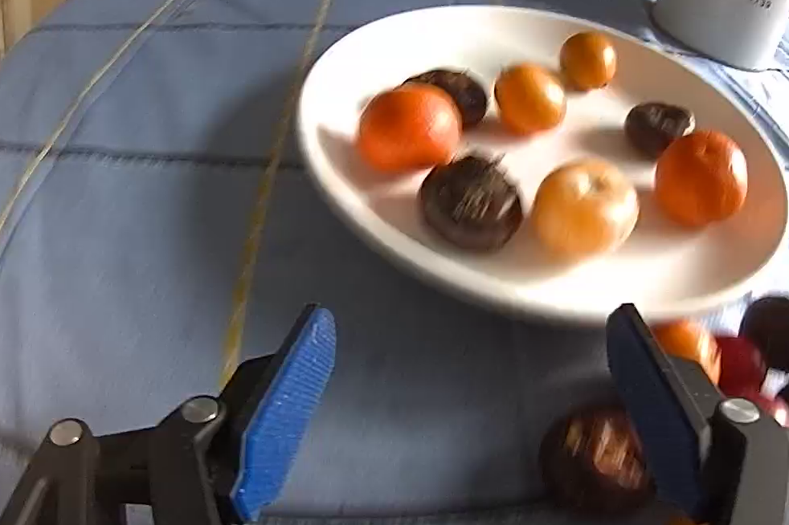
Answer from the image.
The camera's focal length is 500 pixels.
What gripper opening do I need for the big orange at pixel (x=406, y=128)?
0.047 m.
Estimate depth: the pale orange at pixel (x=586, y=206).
0.184 m.
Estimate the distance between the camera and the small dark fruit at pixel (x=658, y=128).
0.257 m.
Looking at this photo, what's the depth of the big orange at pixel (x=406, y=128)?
0.197 m.
